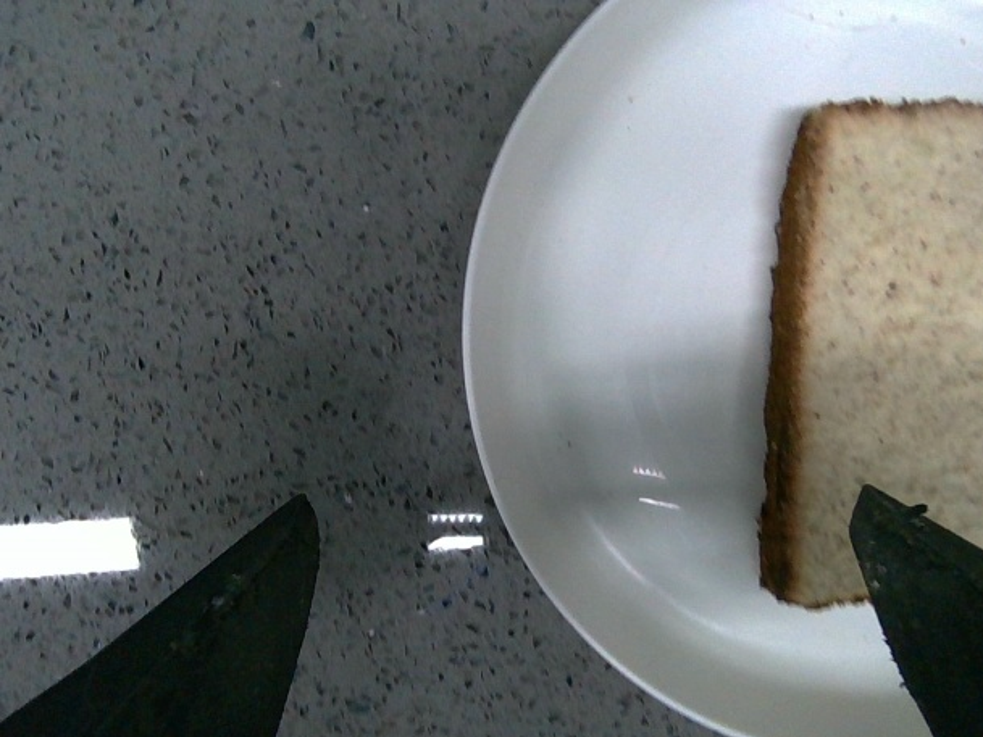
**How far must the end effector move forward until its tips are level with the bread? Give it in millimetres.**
37 millimetres more.

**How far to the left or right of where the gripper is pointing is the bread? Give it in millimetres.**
69 millimetres right, more or less.

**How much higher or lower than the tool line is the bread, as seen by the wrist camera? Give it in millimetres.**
Move 5 millimetres up.

